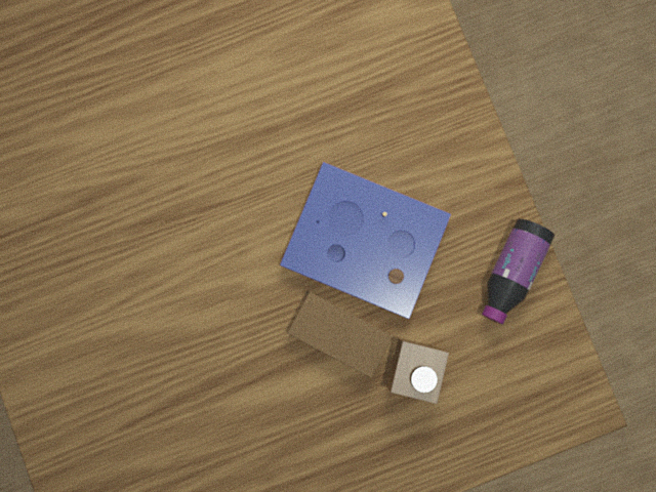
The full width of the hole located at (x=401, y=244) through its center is 1.5 in.
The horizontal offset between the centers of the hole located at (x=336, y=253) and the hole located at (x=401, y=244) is 3.4 in.
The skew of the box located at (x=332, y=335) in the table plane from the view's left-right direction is 28 deg.
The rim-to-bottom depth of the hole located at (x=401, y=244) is 0.2 in.
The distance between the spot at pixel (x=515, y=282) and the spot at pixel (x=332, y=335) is 9.5 in.
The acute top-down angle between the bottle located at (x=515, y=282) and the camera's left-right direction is 64 deg.
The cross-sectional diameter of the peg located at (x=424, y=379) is 1.2 in.
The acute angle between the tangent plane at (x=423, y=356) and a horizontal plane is 0 deg.
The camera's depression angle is 85 deg.
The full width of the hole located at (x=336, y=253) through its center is 0.9 in.
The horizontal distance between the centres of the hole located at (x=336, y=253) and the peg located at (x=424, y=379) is 7.5 in.
